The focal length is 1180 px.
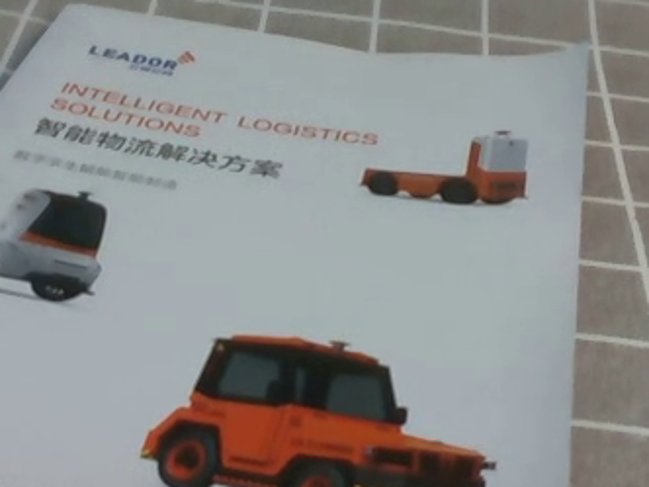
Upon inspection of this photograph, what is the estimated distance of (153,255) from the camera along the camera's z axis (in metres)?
0.375

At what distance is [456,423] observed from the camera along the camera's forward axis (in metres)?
0.331

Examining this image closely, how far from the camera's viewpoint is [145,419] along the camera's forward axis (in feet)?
1.044

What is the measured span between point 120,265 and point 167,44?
0.147 metres

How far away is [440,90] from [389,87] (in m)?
0.022

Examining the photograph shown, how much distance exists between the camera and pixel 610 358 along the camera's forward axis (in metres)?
0.372

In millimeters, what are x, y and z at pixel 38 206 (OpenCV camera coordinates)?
(-95, -12, 391)

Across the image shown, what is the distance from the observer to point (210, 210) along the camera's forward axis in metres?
0.398

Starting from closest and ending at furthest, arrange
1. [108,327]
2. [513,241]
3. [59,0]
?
[108,327]
[513,241]
[59,0]

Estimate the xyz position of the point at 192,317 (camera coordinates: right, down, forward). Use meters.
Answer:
(-0.040, 0.022, 0.353)

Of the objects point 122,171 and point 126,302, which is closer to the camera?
point 126,302

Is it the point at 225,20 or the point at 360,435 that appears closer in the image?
the point at 360,435

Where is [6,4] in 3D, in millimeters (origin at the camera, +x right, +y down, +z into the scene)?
(-135, -101, 508)

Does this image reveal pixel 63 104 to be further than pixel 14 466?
Yes

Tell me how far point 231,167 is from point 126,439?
135 mm

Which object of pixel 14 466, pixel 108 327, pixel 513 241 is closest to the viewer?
pixel 14 466

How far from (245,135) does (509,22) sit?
0.164 meters

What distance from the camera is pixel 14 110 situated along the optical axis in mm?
437

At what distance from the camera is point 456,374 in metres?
0.346

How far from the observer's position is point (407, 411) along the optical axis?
33.1 centimetres

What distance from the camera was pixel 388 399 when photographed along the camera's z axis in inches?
13.12

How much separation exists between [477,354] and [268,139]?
12.7cm

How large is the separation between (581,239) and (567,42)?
5.71 inches
